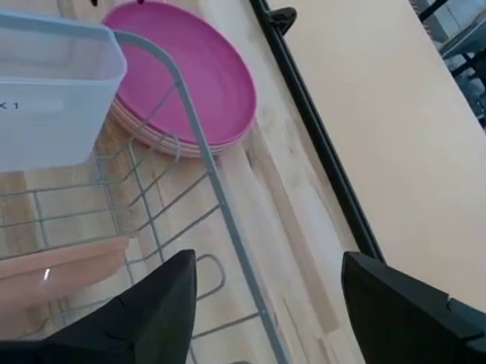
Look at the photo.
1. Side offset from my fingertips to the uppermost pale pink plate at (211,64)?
From here, 0.05 meters to the left.
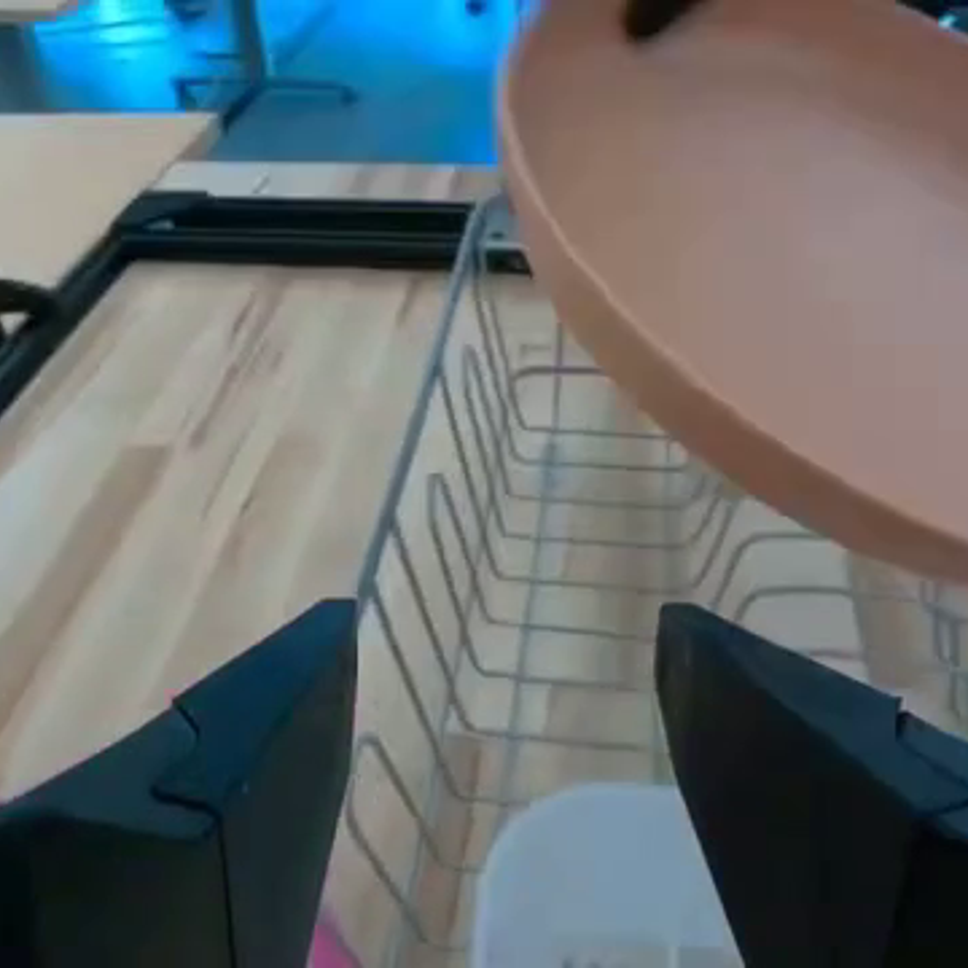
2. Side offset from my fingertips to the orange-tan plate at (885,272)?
From here, 0.11 meters to the right.
